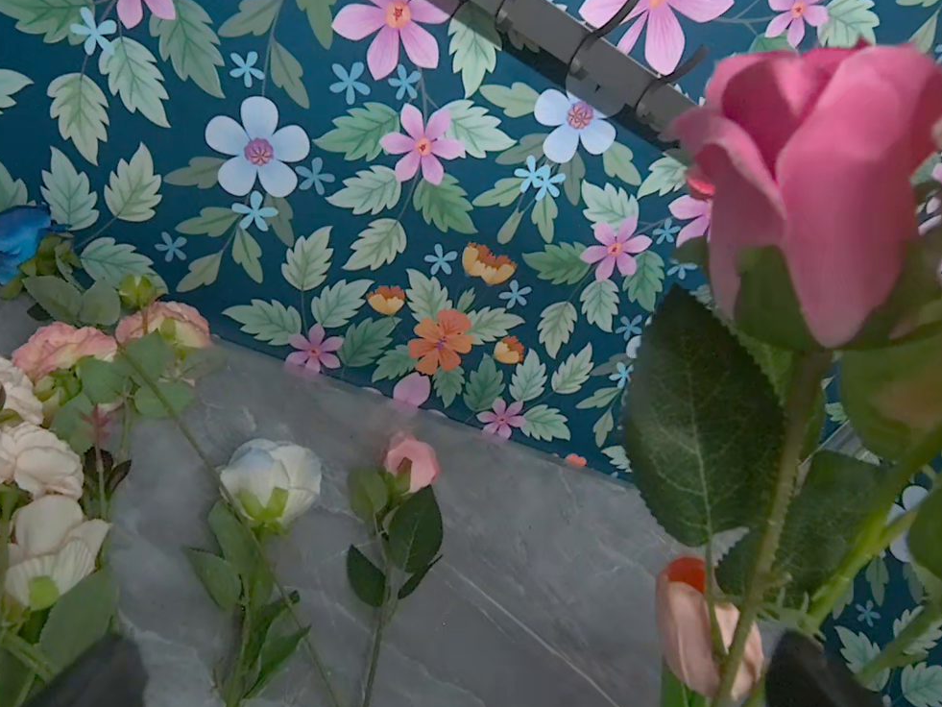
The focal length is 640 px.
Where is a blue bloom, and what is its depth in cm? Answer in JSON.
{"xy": [12, 238], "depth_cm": 49.9}
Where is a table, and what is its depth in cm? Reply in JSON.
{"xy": [523, 619], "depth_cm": 57.5}
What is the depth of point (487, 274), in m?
0.67
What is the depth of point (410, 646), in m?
0.49
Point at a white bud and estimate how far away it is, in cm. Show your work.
Location: (271, 479)
Edges: (242, 446), (306, 510)
Size in pixels = √((306 - 242)² + (510 - 446)²) = 91 px
Real size ≈ 6.6 cm
Depth = focal length × real size / size in pixels = 640 × 6.6 / 91 = 46.4 cm
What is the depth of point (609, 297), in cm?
71.1
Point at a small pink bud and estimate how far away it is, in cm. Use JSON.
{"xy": [410, 464], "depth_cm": 57.8}
